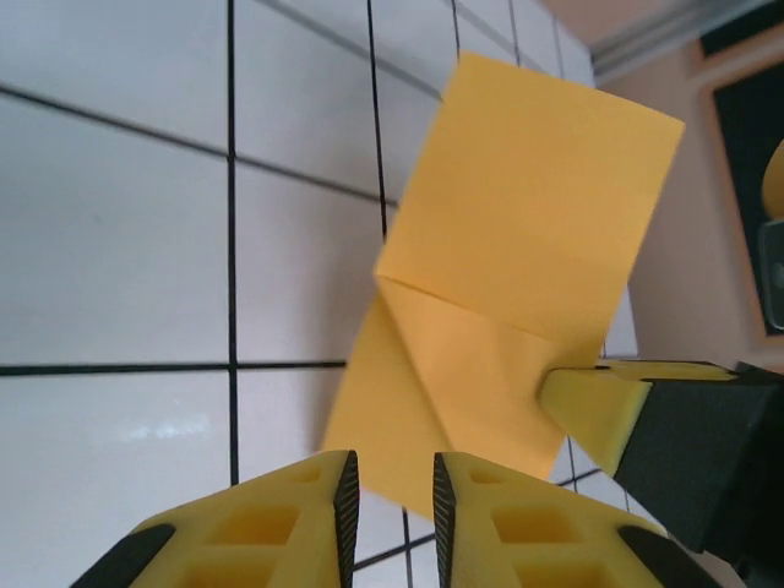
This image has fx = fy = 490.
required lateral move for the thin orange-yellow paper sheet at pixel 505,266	Right
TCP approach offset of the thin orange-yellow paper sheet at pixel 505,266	110 millimetres
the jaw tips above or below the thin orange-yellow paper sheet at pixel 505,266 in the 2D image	Below
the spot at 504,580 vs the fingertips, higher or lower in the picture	Lower
